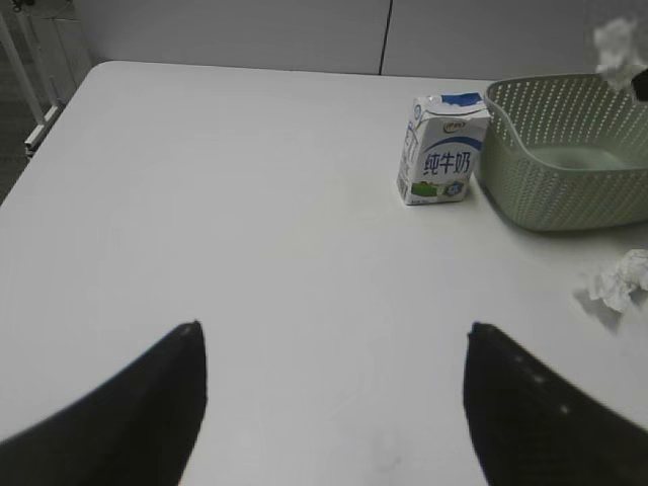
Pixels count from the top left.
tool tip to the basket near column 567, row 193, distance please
14.2 inches
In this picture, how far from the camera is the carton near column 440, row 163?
18.1 inches
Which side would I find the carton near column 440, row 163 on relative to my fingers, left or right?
right
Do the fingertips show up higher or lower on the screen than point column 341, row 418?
higher
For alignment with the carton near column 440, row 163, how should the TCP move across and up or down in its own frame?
4.1 inches to the right; 1.5 inches down
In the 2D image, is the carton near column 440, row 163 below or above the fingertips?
above
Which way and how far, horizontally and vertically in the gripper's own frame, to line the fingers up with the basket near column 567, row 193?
7.8 inches to the right; 2.0 inches down
